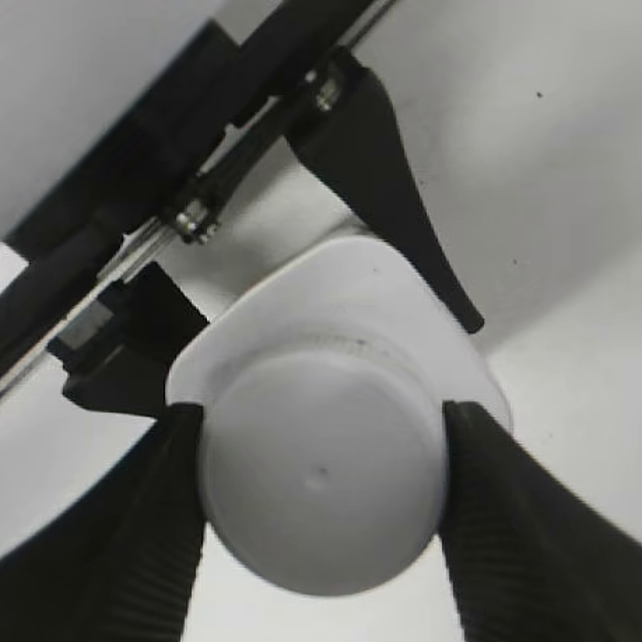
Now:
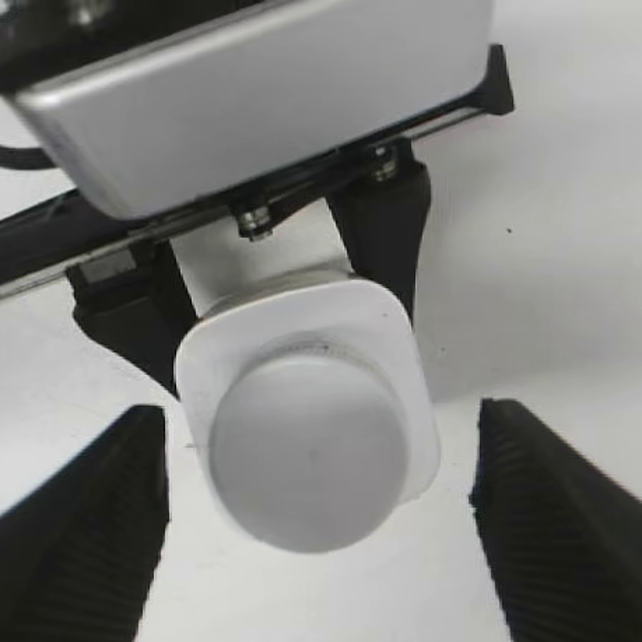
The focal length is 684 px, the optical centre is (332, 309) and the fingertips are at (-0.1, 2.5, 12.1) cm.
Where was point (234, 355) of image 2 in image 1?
[217, 380]
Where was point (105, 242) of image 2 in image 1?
[80, 297]
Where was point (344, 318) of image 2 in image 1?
[328, 291]
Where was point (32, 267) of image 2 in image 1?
[19, 353]
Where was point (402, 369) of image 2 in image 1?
[415, 329]
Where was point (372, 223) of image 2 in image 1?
[335, 163]
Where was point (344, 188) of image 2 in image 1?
[288, 136]
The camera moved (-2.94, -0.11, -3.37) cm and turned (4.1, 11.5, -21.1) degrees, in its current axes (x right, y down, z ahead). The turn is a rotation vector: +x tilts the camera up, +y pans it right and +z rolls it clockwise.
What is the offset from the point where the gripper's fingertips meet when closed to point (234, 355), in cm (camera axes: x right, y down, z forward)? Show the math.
Match in image 1: (217, 380)
Lens distortion: small
With the camera's turn undone = (217, 380) rotated by (-4.1, -11.5, 21.1) degrees = (41, 359)
Shift in x = 41 - 234 = -193 px
Pixels from centre = 41 - 332 = -291 px
Depth = (focal length × move right - pixels from centre × move ahead) / shift = (684 × (-2.94) - (-291) × (-3.37)) / (-193) = (-2010.96 - 980.67) / (-193) = -2991.63 / (-193) = 15.5 cm
Right of the camera = (x - centre x) × depth / focal length = (234 - 332) × 15.5 / 684 = -2.2 cm
Down from the camera = (y - centre y) × depth / focal length = (355 - 309) × 15.5 / 684 = 1.0 cm
From the fingertips = (right, down, depth) - fingertips = (-2.2, 1.0, 15.5) - (-0.1, 2.5, 12.1) = (-2.1, -1.5, 3.4) cm
Between the fingers? no
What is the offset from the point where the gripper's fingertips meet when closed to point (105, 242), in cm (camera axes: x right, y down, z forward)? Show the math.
Match in image 1: (80, 297)
Lens distortion: small
With the camera's turn undone = (80, 297) rotated by (-4.1, -11.5, 21.1) degrees = (-71, 221)
Shift in x = -71 - 105 = -176 px
Pixels from centre = -71 - 332 = -403 px
Depth = (focal length × move right - pixels from centre × move ahead) / shift = (684 × (-2.94) - (-403) × (-3.37)) / (-176) = (-2010.96 - 1358.11) / (-176) = -3369.07 / (-176) = 19.1 cm
Right of the camera = (x - centre x) × depth / focal length = (105 - 332) × 19.1 / 684 = -6.3 cm
Down from the camera = (y - centre y) × depth / focal length = (242 - 309) × 19.1 / 684 = -1.9 cm
From the fingertips = (right, down, depth) - fingertips = (-6.3, -1.9, 19.1) - (-0.1, 2.5, 12.1) = (-6.2, -4.4, 7.0) cm
Between the fingers? no
